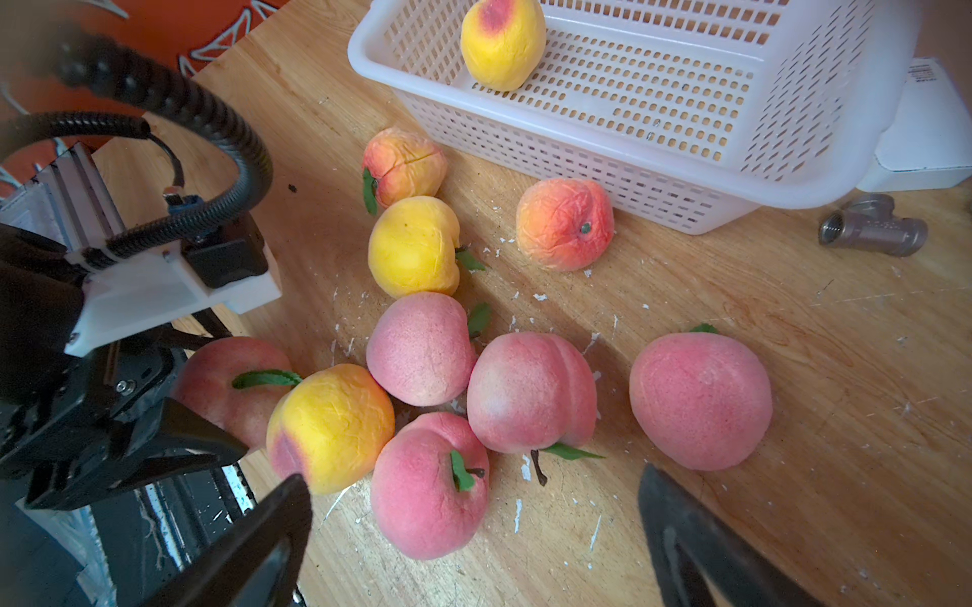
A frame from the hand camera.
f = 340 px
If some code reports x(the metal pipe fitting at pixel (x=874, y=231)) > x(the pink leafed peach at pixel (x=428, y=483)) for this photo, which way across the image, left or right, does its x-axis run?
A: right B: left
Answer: A
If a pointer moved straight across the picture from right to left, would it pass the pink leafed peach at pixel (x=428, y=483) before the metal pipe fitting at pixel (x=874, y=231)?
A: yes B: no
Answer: B
